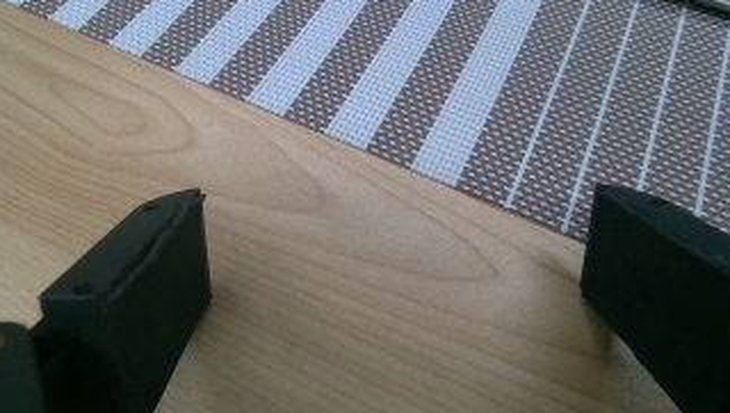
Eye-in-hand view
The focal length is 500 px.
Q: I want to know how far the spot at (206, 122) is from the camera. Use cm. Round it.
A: 12 centimeters
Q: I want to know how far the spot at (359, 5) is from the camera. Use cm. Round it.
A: 14 centimeters
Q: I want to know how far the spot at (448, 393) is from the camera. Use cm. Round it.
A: 9 centimeters
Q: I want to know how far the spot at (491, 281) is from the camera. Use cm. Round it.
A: 10 centimeters
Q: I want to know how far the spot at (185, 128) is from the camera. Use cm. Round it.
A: 12 centimeters
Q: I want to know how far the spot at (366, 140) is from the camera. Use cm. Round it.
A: 12 centimeters
